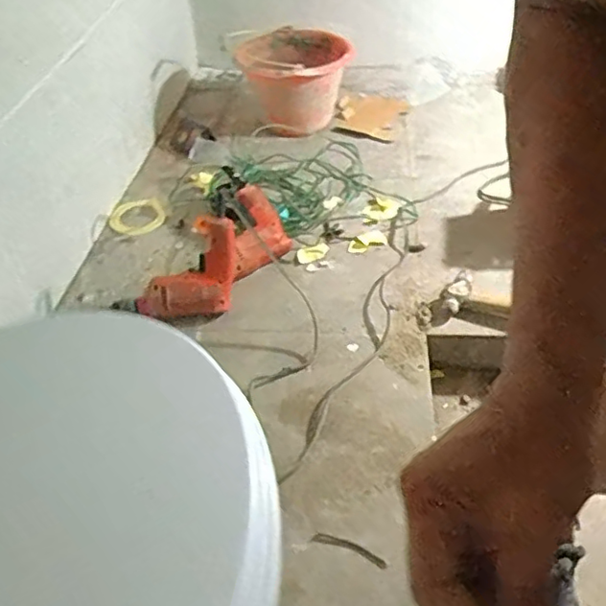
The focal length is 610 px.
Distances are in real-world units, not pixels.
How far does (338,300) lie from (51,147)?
2.013ft

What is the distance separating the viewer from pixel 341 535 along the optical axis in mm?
809

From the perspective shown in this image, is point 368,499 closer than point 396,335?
Yes

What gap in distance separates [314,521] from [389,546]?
0.104m

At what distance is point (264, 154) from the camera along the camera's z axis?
4.776ft

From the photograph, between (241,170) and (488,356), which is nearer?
(488,356)

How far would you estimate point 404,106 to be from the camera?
164.4 cm

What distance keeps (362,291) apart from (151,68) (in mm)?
867

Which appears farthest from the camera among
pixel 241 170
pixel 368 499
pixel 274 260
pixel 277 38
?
pixel 277 38

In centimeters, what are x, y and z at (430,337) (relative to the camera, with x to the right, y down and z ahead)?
(21.6, 6.0, 104.0)

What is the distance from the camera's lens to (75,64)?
1150 millimetres

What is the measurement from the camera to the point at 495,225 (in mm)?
1270

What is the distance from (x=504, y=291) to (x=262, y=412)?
19.56 inches

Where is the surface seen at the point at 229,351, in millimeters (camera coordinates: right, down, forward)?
(-125, 83, 1044)

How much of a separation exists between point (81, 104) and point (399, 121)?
0.788 metres

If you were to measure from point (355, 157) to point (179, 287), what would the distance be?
61.0cm

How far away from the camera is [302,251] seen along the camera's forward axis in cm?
120.4

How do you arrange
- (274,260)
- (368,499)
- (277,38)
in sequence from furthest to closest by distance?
(277,38) > (274,260) > (368,499)

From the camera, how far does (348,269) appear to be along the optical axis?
118.5cm

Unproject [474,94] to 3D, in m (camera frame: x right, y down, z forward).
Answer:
(0.472, -0.575, 1.686)

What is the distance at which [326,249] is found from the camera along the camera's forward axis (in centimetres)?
121.6

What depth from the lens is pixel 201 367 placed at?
0.592m

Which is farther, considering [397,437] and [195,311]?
[195,311]
